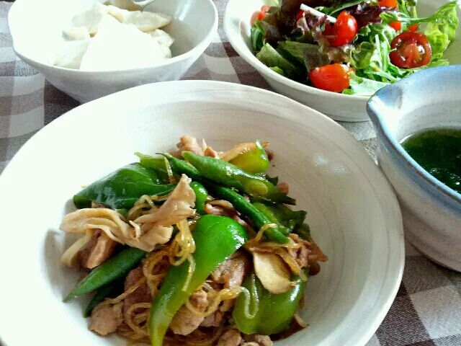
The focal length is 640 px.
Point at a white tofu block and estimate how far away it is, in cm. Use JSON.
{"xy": [121, 48], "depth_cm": 37.4}
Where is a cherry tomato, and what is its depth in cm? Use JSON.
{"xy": [410, 50], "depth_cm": 42.6}
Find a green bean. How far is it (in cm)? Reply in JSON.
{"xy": [236, 177], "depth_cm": 30.3}
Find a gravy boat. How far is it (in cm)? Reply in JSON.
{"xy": [405, 172], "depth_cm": 27.3}
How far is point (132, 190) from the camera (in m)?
0.294
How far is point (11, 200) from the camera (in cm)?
27.5
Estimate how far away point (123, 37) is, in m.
0.379
